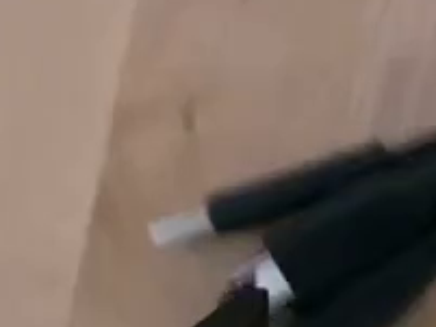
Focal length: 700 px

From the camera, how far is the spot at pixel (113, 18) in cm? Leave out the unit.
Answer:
15.3
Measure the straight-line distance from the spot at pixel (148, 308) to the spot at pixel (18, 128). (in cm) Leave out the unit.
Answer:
4.8
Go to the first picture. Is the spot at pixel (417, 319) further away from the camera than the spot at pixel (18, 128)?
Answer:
no
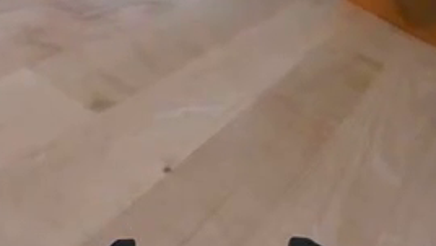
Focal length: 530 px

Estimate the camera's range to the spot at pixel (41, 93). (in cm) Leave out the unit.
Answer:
25.4
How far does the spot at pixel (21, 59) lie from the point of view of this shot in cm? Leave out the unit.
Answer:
27.2
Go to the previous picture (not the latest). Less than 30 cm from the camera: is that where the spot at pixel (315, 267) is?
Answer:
yes
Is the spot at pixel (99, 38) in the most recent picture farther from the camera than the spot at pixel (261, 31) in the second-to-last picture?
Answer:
yes
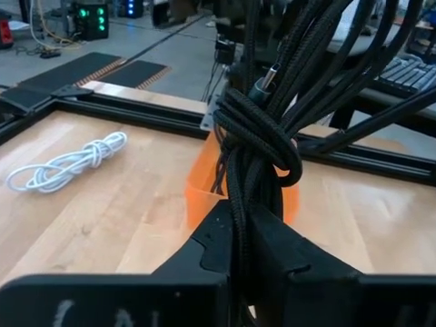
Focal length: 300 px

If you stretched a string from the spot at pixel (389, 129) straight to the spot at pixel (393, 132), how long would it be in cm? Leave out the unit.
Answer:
1.2
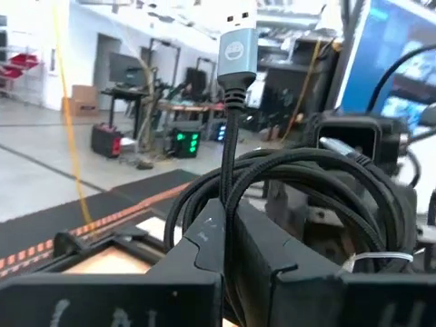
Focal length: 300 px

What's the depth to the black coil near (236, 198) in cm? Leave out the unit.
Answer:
10.1
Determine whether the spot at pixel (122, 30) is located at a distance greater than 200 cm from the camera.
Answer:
yes
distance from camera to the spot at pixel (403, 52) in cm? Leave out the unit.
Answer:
77.2
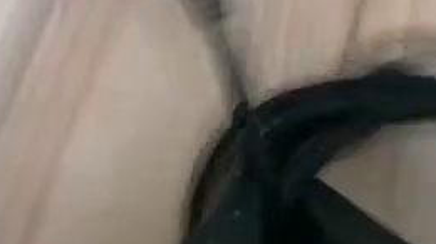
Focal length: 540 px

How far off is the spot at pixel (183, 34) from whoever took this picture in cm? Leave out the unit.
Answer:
11.7
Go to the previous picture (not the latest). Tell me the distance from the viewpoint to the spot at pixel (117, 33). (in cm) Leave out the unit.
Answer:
545.5
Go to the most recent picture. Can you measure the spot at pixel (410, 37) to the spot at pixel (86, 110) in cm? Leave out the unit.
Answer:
8.0
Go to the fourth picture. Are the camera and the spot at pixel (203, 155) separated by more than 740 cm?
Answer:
no
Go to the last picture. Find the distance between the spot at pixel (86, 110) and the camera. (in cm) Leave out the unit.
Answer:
10.9
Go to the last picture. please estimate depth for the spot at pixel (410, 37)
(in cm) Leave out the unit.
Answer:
13.3
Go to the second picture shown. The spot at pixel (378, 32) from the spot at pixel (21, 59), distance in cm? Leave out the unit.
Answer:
34.3
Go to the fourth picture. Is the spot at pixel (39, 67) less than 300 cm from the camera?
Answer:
no
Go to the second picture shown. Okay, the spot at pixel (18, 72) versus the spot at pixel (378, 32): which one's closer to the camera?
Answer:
spot at pixel (18, 72)
